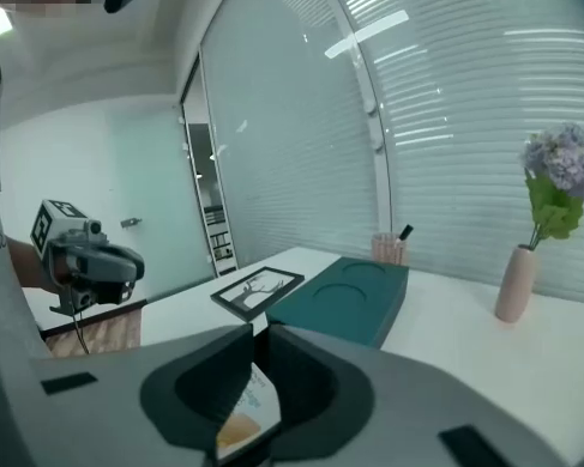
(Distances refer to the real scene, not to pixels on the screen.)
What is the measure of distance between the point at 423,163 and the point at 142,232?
7.154 feet

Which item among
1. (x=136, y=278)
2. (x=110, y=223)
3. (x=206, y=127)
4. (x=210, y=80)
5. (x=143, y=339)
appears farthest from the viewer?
(x=206, y=127)

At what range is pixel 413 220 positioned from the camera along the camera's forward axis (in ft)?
1.43

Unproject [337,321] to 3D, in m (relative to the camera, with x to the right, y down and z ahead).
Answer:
(0.061, 0.113, 0.221)

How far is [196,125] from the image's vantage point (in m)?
1.91

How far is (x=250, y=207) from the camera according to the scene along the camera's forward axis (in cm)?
100.7

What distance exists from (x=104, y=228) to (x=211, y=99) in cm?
160.4

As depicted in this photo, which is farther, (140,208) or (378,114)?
(140,208)

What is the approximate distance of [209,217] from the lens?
234.5 cm

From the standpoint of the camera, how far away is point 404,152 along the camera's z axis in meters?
0.40

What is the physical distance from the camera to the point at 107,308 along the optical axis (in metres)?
1.27

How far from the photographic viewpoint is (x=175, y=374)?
0.149 ft

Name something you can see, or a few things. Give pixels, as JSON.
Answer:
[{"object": "package", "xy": [241, 404]}]

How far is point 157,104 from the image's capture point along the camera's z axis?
1.46 m

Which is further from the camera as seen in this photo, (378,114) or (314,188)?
(314,188)

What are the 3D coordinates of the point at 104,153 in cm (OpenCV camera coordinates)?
(-187.3, -84.1, 116.6)

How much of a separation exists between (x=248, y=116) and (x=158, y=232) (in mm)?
1573

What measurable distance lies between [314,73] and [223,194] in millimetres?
978
